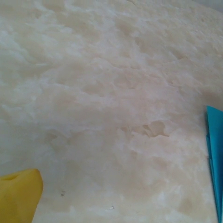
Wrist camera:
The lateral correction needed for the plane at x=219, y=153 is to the right.
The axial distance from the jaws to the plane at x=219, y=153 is 17.5 cm.
